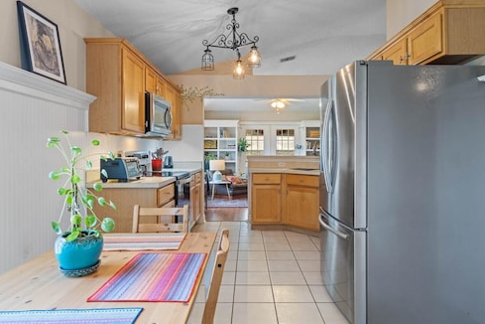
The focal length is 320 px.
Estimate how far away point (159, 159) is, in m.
4.750
